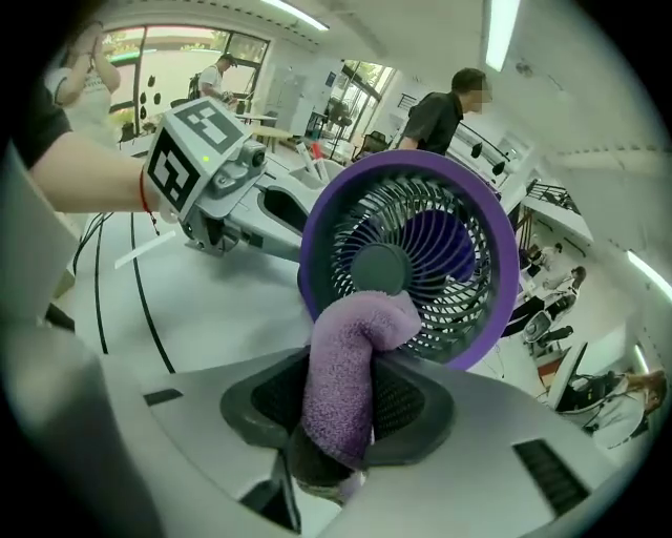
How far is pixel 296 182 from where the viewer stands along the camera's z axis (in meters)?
0.268

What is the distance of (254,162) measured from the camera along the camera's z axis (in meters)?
0.132

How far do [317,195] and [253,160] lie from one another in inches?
6.19

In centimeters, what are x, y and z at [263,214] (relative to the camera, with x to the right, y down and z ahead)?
(-7.4, -5.4, 14.1)

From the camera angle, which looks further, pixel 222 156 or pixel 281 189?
pixel 281 189

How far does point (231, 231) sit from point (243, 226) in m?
0.022

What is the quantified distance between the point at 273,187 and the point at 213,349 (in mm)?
196

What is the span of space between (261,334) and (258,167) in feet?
0.620

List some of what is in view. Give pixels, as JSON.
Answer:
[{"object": "purple cloth", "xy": [352, 358]}, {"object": "grille", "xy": [440, 262]}]

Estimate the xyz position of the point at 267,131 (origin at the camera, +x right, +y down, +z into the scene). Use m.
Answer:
(-0.671, -1.285, 1.119)

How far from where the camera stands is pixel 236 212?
124 millimetres

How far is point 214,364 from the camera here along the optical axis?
0.133 meters

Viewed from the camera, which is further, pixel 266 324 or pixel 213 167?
pixel 266 324

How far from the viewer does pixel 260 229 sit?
0.447ft

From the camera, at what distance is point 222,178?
0.110 m

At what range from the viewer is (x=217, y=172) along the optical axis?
106mm

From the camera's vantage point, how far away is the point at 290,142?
11.348 ft
